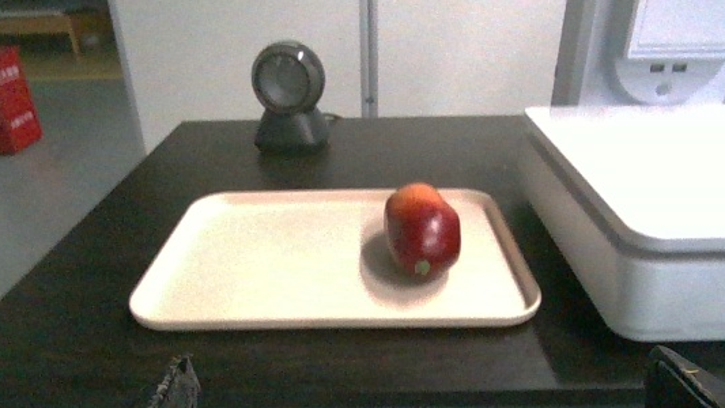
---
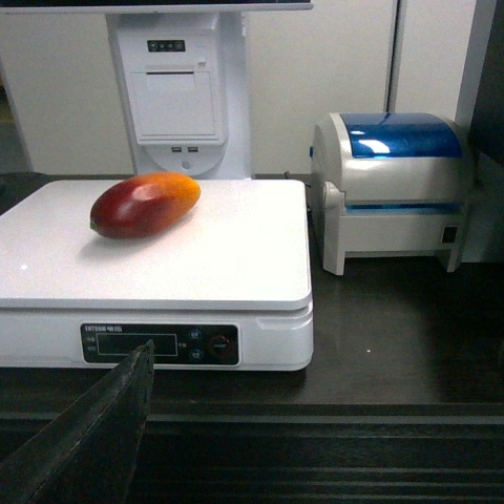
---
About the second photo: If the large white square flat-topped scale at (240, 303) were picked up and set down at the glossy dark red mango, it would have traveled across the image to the left.
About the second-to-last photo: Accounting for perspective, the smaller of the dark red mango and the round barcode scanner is the dark red mango.
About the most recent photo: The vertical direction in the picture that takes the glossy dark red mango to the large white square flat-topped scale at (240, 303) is down.
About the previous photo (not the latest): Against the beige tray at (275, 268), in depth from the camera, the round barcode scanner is farther.
